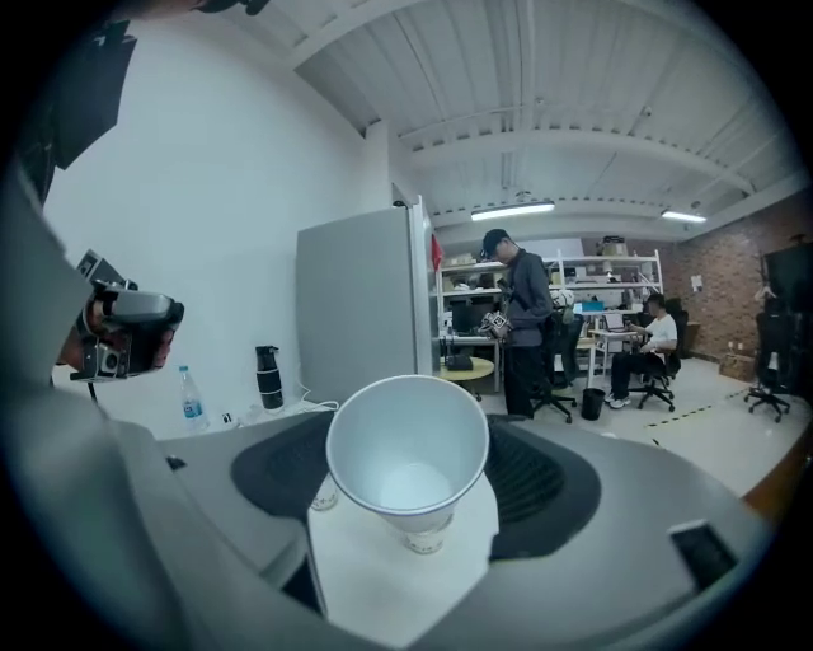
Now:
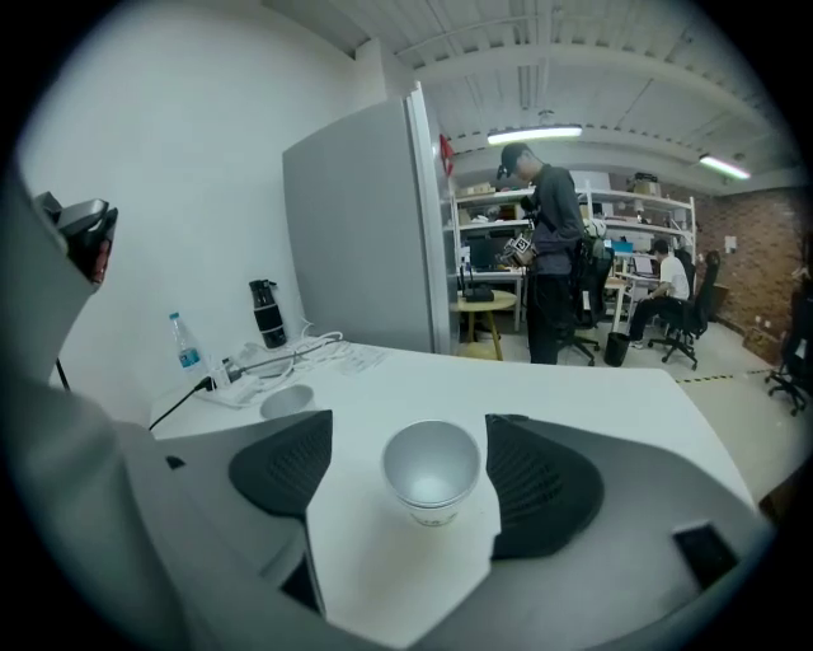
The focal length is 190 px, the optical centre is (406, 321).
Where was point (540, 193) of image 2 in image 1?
[515, 276]
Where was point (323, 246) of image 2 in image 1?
[327, 324]
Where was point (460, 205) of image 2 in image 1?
[444, 273]
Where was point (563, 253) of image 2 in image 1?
[534, 328]
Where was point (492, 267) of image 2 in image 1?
[472, 332]
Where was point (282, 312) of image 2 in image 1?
[282, 377]
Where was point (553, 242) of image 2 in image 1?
[525, 319]
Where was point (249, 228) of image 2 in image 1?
[260, 296]
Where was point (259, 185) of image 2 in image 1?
[273, 256]
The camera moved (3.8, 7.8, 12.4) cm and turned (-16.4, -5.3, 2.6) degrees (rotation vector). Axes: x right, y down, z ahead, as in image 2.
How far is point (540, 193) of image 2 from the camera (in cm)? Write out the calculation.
Same point in image 1: (515, 276)
Lens distortion: too large to triangulate
Depth by eye ≈ 77.2 cm
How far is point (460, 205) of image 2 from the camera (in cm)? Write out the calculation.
Same point in image 1: (444, 273)
Lens distortion: too large to triangulate
Depth by eye ≈ 269.2 cm
